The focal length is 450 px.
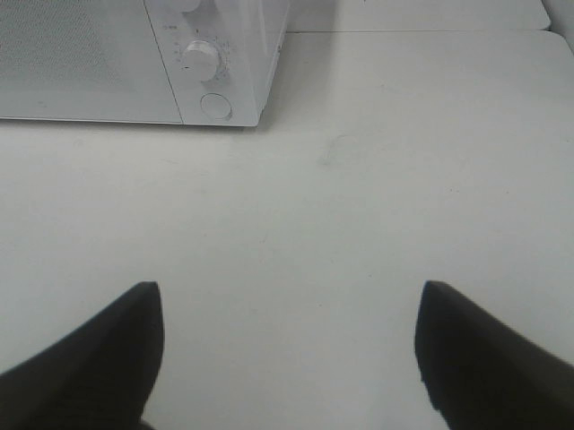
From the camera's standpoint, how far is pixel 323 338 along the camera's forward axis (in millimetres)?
366

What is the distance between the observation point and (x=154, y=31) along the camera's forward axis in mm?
452

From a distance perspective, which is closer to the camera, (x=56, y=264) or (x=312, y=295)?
(x=312, y=295)

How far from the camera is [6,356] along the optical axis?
37.7 cm

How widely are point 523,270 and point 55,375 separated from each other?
15.90 inches

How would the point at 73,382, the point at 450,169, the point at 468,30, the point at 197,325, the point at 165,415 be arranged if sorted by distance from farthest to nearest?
1. the point at 468,30
2. the point at 450,169
3. the point at 197,325
4. the point at 165,415
5. the point at 73,382

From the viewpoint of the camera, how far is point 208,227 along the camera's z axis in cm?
45.2

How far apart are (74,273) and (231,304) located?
0.16 m

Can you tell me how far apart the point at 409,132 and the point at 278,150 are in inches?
6.11

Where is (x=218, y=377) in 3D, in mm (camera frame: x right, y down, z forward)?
(-54, 141, 351)

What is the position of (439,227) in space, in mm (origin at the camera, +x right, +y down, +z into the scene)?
(146, 29, 430)

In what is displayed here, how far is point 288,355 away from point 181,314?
101 millimetres

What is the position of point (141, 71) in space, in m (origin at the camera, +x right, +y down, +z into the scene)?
(-0.160, -0.138, 0.492)

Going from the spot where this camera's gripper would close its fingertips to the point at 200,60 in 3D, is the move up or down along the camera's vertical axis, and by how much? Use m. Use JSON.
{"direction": "up", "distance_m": 0.169}

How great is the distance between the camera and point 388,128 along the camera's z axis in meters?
0.53

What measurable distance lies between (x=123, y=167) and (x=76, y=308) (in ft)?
0.60

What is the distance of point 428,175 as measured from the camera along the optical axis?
478 millimetres

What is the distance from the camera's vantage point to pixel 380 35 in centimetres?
67.4

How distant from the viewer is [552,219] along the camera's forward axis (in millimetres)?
428

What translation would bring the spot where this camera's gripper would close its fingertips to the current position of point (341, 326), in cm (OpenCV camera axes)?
(4.4, 7.6, 25.1)

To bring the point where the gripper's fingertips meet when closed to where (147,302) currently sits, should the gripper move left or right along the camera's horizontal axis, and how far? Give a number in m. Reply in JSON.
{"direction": "left", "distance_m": 0.035}

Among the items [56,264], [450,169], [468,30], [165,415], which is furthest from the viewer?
[468,30]

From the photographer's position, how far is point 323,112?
56.4cm

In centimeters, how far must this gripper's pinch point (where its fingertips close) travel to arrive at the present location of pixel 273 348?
26.0

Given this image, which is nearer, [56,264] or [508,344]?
[508,344]

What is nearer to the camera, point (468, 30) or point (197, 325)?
point (197, 325)

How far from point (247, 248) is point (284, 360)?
0.12m
